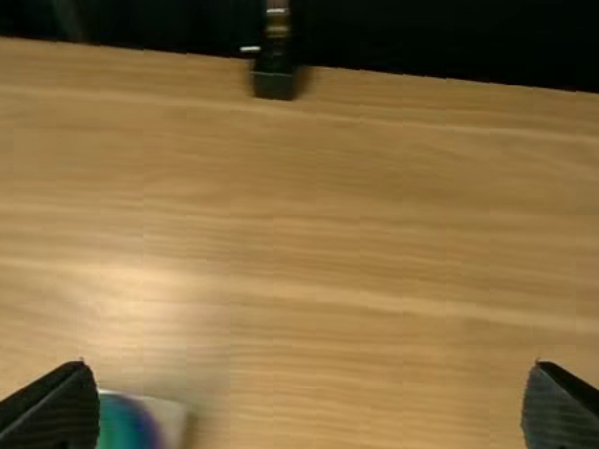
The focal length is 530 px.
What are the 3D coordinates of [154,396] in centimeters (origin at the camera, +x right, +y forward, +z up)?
(-10.2, 37.6, -12.1)

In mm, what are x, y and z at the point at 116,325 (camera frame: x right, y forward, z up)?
(-137, 401, -76)

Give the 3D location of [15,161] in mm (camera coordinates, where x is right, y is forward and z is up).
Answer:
(-257, 473, 57)

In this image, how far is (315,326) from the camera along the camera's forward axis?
0.40 m

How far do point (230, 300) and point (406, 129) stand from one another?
22.1 centimetres

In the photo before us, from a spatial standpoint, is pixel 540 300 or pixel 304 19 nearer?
pixel 540 300

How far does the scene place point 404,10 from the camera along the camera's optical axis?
578 millimetres

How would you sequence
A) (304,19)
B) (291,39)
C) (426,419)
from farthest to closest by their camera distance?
(304,19), (291,39), (426,419)

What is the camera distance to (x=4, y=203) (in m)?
0.45

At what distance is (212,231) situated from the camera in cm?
43.5

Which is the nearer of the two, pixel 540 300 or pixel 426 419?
pixel 426 419

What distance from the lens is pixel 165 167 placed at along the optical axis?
46.6 centimetres

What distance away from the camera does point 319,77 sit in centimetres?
50.7

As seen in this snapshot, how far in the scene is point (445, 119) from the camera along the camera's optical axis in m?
0.48

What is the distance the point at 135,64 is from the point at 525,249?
40.5cm

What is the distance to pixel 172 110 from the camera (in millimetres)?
494

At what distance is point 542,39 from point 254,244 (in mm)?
410

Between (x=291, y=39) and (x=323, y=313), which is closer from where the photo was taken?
(x=323, y=313)

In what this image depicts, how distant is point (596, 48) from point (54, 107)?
0.58m

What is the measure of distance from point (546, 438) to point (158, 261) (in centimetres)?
37.2

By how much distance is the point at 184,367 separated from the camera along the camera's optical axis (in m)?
0.39

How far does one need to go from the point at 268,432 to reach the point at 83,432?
0.29 metres

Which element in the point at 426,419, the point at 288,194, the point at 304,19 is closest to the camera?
the point at 426,419
